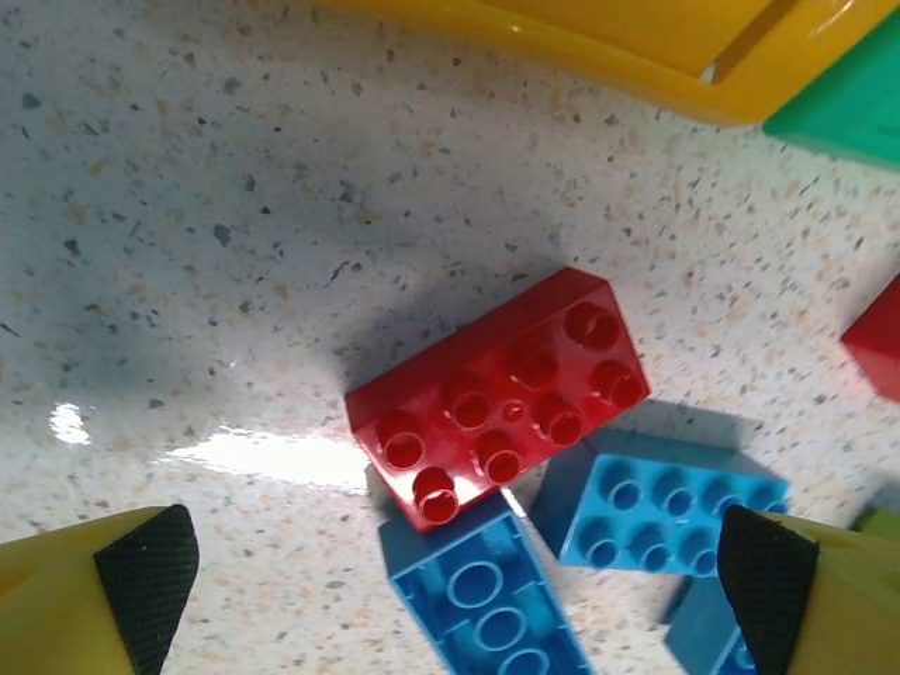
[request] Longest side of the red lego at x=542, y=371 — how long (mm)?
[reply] Physically, the red lego at x=542, y=371 is about 61 millimetres in length.
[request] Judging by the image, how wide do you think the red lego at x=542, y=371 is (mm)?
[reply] The red lego at x=542, y=371 is approximately 35 millimetres in width.
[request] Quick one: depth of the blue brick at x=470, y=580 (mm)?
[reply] From the viewpoint of this photo, the blue brick at x=470, y=580 is 130 millimetres away.
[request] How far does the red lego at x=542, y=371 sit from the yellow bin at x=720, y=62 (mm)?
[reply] A straight line from the yellow bin at x=720, y=62 to the red lego at x=542, y=371 would be 66 millimetres long.
